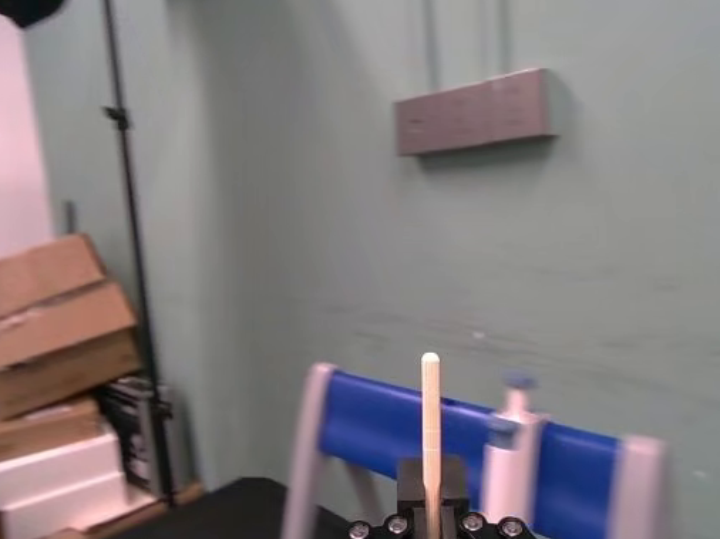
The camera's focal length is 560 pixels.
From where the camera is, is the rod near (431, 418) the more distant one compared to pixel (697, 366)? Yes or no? No.
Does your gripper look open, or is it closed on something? Closed on a wooden stick
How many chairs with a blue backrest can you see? Just one
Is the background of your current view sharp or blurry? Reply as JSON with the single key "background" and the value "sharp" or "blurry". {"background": "blurry"}
